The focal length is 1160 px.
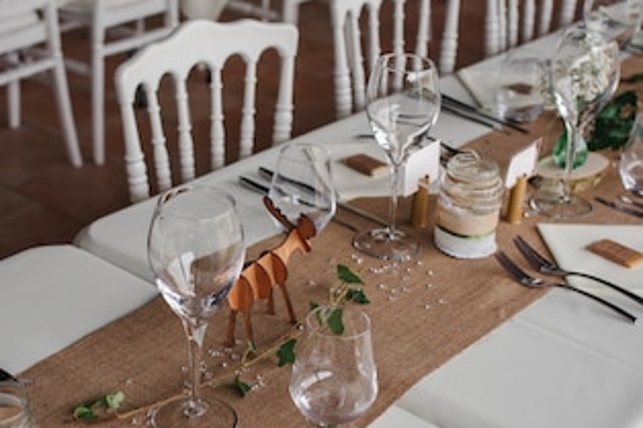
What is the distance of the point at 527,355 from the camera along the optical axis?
134 cm

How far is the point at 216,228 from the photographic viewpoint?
1.18 meters

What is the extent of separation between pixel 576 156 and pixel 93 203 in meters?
1.81

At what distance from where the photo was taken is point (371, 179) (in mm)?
1773

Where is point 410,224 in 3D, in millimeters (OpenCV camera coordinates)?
(126, 15, 1650)

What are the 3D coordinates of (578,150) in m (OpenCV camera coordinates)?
(0.40, -0.10, 1.82)

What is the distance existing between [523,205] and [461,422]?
0.55m

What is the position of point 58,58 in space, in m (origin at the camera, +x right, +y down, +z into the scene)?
(-0.77, -0.46, 3.41)

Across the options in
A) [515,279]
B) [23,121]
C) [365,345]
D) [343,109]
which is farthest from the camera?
[23,121]

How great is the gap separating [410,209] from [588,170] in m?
0.32

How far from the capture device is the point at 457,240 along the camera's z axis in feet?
5.08

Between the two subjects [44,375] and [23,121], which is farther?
[23,121]

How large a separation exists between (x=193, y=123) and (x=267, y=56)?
0.81 m

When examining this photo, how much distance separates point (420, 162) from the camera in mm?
1662

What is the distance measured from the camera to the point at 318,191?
148 cm

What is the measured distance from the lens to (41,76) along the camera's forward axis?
4011mm

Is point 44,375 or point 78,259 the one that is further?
point 78,259

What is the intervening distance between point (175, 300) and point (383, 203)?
1.94 feet

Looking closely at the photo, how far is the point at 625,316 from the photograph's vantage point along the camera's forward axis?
4.70ft

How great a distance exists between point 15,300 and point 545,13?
1963 mm

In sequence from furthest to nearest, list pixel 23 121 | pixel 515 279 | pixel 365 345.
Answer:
pixel 23 121 → pixel 515 279 → pixel 365 345

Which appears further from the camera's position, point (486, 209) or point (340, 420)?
point (486, 209)

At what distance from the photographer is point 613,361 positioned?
134 cm
